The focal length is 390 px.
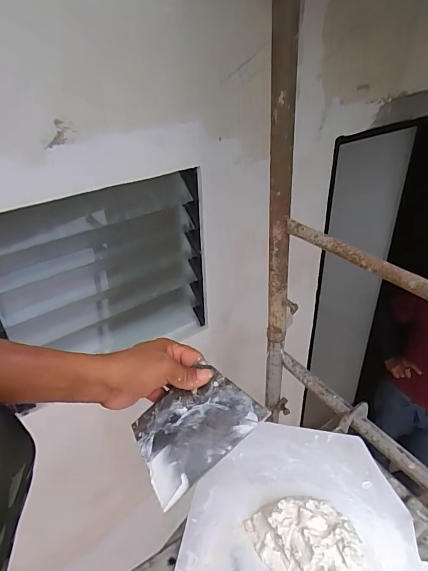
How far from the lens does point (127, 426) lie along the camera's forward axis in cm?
142.1

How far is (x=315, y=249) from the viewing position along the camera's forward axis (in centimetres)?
168.9

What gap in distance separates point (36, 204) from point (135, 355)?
59.6cm

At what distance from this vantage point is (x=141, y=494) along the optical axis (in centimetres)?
144.0

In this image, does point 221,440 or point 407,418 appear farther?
point 407,418

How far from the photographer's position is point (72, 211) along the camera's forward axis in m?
0.917

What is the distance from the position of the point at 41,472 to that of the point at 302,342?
1.245 meters

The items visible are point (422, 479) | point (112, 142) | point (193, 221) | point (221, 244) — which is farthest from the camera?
point (221, 244)

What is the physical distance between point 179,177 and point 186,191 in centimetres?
4.9

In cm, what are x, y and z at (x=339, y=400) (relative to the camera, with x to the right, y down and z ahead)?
(27.7, 25.3, 85.5)

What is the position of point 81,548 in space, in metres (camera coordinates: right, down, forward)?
(-0.486, 0.962, 1.424)

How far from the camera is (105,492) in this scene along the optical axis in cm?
142.6

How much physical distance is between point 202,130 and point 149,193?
21.3cm

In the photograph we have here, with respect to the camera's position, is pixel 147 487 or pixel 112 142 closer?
pixel 112 142

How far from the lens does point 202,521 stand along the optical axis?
0.628 meters

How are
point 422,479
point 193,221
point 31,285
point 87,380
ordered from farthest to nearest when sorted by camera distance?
1. point 193,221
2. point 31,285
3. point 422,479
4. point 87,380

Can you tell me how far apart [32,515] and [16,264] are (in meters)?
0.992

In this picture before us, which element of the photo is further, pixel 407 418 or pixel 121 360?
pixel 407 418

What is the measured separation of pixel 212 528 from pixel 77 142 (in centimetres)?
77.2

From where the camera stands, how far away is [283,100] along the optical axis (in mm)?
646

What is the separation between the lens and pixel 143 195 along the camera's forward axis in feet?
3.331

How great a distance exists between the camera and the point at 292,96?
63.4 cm

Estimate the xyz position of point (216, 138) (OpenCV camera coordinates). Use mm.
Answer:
(6, -397, 1051)
